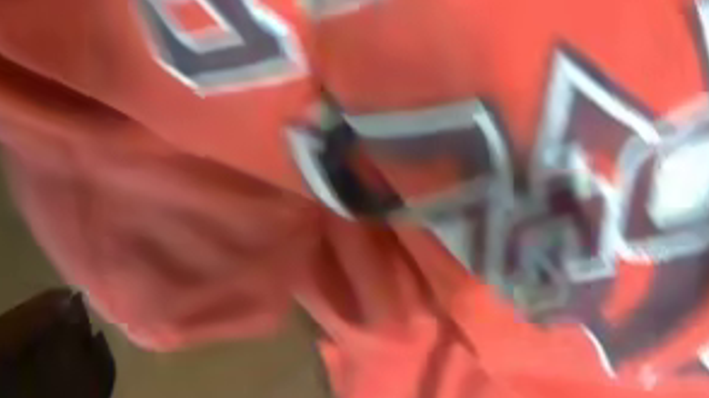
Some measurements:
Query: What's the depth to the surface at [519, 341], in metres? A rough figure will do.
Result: 0.16
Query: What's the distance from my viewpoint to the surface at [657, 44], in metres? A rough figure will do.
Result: 0.12
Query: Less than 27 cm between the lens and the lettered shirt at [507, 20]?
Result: yes
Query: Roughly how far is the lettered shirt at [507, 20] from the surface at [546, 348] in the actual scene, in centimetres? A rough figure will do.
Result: 7
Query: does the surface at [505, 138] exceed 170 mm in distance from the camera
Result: no
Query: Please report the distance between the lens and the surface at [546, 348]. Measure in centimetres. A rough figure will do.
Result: 16
